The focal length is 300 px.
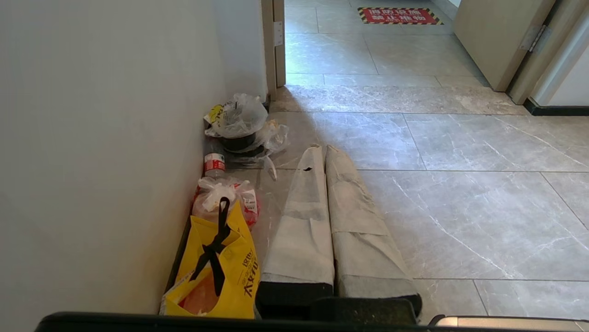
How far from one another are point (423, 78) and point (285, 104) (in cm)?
77.6

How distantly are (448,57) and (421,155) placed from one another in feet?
3.26

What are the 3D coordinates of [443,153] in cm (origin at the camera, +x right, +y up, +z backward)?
(57.9, 6.7, -114.6)

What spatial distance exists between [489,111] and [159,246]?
1.45 meters

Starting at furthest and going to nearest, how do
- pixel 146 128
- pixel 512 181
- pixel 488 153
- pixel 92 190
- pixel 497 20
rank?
pixel 497 20 > pixel 488 153 > pixel 512 181 > pixel 146 128 > pixel 92 190

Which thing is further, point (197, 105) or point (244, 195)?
point (197, 105)

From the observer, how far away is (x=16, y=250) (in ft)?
1.12

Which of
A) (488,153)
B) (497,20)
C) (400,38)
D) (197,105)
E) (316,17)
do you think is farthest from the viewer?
(316,17)

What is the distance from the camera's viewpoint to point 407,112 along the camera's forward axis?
1346 millimetres

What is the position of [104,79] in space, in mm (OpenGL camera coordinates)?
(-311, 150, -487)

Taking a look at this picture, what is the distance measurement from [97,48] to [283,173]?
68.8 cm

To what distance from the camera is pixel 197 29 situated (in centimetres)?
91.1

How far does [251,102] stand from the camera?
3.381 ft

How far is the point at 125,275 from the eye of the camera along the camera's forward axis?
555mm

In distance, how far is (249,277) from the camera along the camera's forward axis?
2.087 feet

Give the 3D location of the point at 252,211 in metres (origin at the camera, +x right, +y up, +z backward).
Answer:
(-0.116, -0.114, -0.837)

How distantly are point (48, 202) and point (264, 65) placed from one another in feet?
3.35

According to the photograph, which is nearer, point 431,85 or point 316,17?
point 431,85

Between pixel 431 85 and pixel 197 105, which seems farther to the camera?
pixel 431 85

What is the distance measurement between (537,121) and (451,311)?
1.05m

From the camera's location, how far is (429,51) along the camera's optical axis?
183.6cm

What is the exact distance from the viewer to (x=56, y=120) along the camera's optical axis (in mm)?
392

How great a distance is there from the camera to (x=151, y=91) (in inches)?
25.33
